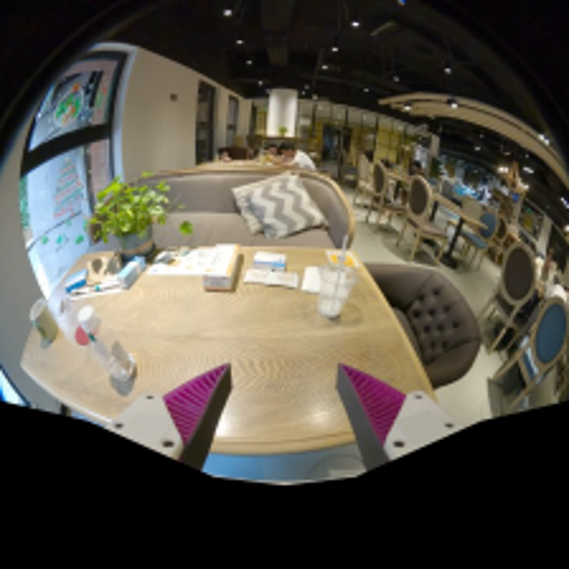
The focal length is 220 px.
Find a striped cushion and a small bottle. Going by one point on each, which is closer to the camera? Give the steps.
Striped cushion: at (285, 204), depth ~ 129.8 cm
Small bottle: at (120, 369), depth ~ 30.1 cm
Comparison: 30.1 < 129.8
Closer to the camera: small bottle
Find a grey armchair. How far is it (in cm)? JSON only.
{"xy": [433, 316], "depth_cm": 77.5}
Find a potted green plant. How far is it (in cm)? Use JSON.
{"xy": [128, 209], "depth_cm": 49.8}
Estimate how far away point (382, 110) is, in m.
4.026
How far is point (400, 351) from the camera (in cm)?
44.0
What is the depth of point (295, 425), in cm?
30.8
